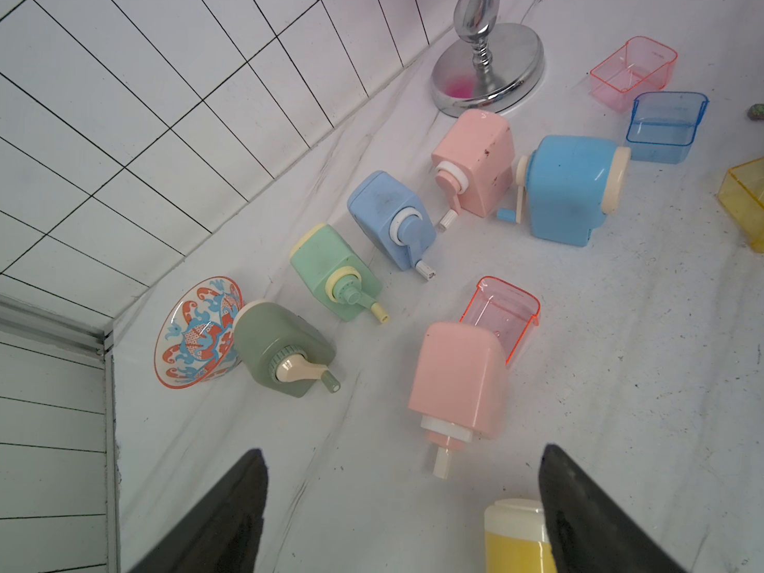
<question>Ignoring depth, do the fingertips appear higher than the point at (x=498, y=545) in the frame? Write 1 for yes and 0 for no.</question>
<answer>1.</answer>
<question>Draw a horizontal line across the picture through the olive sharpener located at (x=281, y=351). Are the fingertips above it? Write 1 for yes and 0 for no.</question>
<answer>0.</answer>
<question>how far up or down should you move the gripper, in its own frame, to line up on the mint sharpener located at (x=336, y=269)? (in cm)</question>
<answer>Down: 5.7cm.</answer>
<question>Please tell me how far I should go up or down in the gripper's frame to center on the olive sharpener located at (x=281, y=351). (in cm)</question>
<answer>Down: 10.9cm.</answer>
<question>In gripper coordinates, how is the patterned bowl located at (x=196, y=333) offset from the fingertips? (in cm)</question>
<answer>Left: 23.2cm, down: 17.3cm, forward: 27.8cm.</answer>
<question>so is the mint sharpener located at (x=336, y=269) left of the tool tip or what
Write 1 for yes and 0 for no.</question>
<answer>1</answer>
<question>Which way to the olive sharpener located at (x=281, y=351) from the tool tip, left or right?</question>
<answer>Left.</answer>
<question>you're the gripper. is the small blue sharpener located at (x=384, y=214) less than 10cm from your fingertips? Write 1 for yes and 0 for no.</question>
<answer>0</answer>
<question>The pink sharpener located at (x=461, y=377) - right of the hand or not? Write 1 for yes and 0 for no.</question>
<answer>1</answer>
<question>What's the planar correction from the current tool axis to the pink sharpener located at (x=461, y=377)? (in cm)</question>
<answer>Right: 4.7cm, down: 7.6cm.</answer>
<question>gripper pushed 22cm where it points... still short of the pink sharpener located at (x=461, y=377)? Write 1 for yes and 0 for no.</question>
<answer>0</answer>
